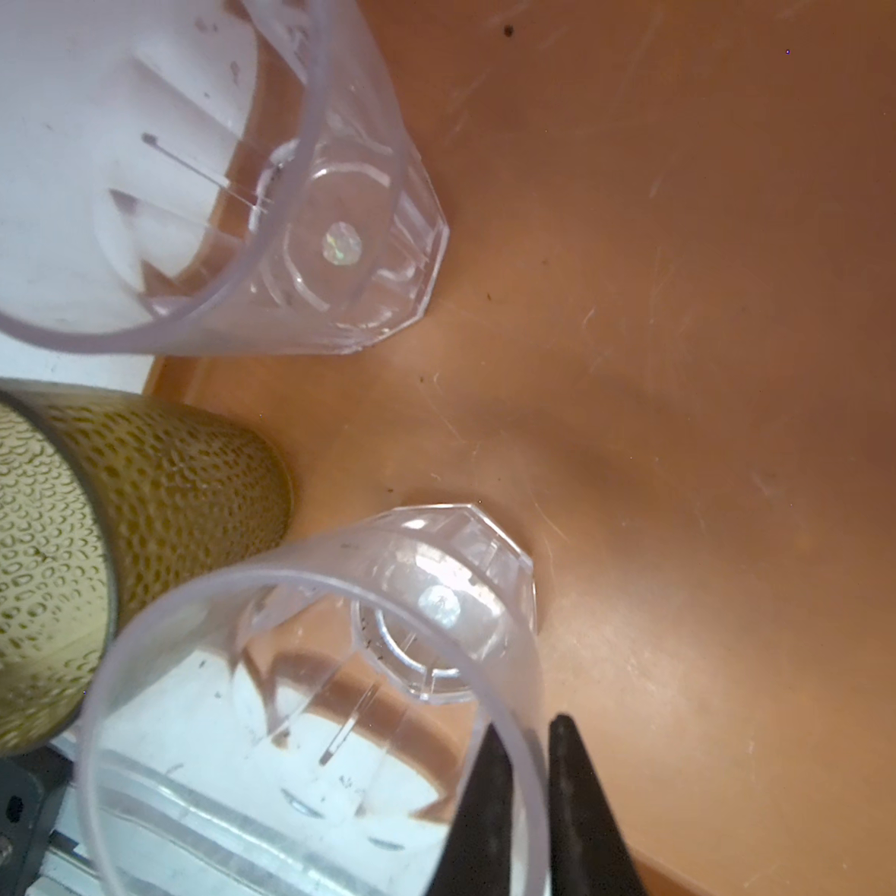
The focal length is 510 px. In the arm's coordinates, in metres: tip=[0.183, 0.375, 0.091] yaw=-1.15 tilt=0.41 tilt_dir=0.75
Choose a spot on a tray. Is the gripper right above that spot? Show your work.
Tray: at (848, 396)
Where the gripper would land: (547, 599)
Gap right in the picture ≈ 0.089 m
Gap up in the picture ≈ 0.062 m
Picture right, in the arm's axes = (cos(yaw), sin(yaw)) = (cos(-1.15), sin(-1.15)) = (0.408, -0.913)
Picture up, in the arm's axes = (-sin(yaw), cos(yaw)) = (0.913, 0.408)
Move = gap right · picture right + gap up · picture up = 0.089 · (0.408, -0.913) + 0.062 · (0.913, 0.408) = (0.093, -0.056) m
Goal = tip + move = (0.183, 0.375) + (0.093, -0.056) = (0.276, 0.319) m
Length of the move = √(0.093² + (-0.056)²) = 0.109 m
Lined up (within 0.02 m)? 0.109 ≥ 0.02, so no
